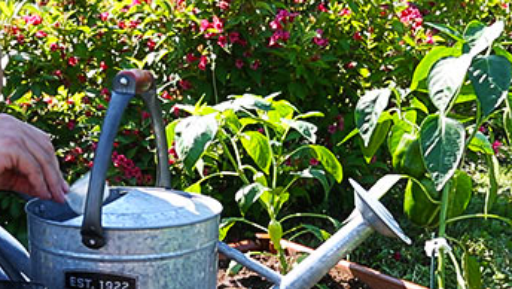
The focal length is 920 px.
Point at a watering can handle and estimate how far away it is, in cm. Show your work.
Pixel: (107, 143)
Edges: (90, 248), (148, 70)
Size in pixels = √((148 − 90)² + (248 − 70)²) = 187 px
Real size ≈ 16.8 cm
Depth = focal length × real size ÷ size in pixels = 920 × 16.8 ÷ 187 = 82.7 cm
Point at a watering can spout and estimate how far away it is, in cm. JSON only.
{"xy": [307, 271], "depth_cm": 95.1}
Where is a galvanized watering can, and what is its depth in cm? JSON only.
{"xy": [154, 285], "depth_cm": 88.8}
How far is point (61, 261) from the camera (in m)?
0.88
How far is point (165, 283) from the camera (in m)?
0.90
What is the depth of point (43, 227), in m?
0.88
